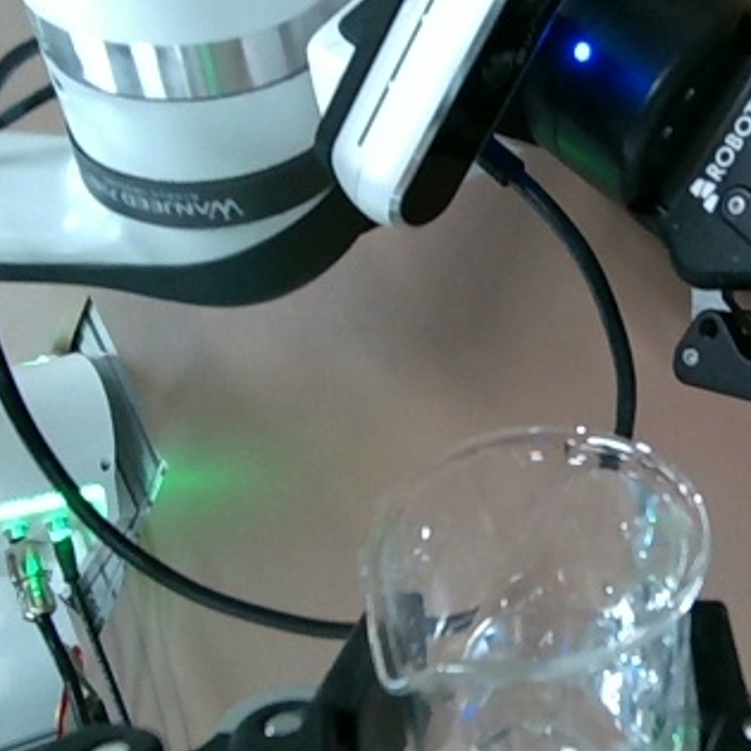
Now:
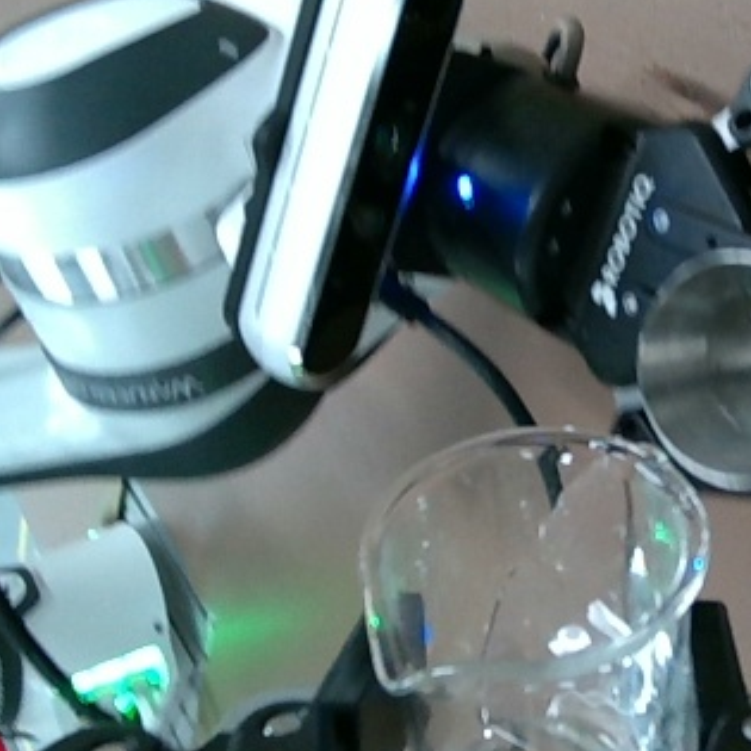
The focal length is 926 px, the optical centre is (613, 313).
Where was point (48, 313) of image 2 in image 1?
[86, 100]
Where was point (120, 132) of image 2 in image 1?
out of view
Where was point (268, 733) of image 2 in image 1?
on the gripper
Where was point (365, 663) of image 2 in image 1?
on the gripper
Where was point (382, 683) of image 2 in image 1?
on the gripper
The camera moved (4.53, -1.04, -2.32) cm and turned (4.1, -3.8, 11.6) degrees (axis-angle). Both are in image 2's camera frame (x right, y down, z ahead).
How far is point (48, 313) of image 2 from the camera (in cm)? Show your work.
Same point in image 1: (86, 100)
Lens distortion: small
Corrected for the turn = (86, 100) rotated by (-4.1, 3.8, -11.6) degrees = (145, 273)
Disparity in x = 145 − 48 = 97 px
Pixels from centre = 145 − 613 = -468 px
Depth = (focal length × move right − pixels from centre × move ahead) / disparity = (926 × 4.53 − (-468) × (-2.32)) / 97 = (4194.78 − 1085.76) / 97 = 3109.02 / 97 = 32.1 cm
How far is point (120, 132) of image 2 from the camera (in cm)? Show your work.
Same point in image 1: out of view, so can't triangulate
Depth ≈ 29.8 cm
